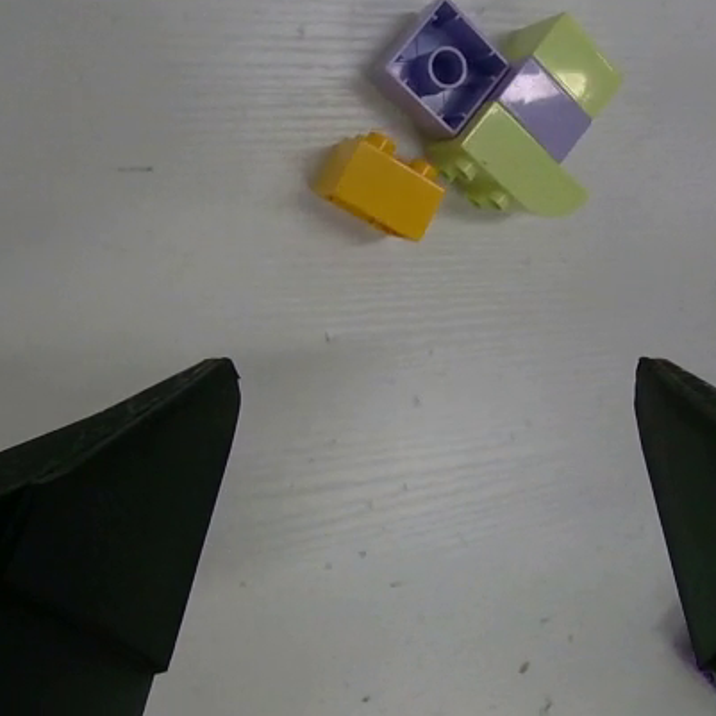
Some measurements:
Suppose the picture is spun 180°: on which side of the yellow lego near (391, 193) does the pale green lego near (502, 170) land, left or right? left
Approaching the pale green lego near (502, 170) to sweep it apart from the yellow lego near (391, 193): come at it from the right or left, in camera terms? left
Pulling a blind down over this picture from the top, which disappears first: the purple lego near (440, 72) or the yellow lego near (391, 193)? the purple lego
